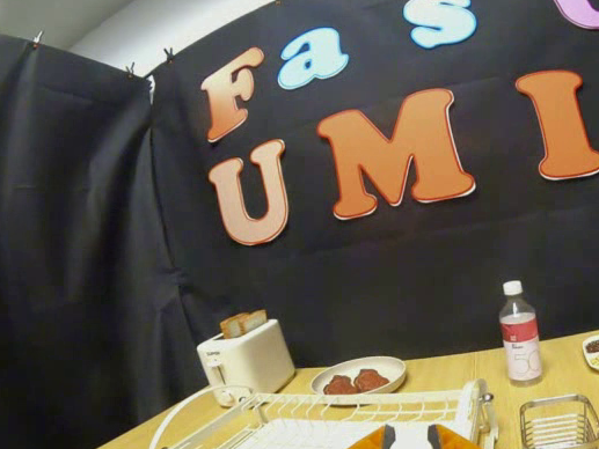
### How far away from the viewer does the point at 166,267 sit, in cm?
Roughly 117.6 centimetres.

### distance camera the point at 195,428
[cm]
Roughly 63.5 centimetres.

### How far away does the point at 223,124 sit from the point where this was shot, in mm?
Roughly 1123 millimetres.

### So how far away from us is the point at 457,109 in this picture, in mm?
Roughly 785 millimetres.

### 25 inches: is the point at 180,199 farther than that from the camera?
Yes.

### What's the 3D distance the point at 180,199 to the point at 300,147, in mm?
Roughly 464 millimetres.

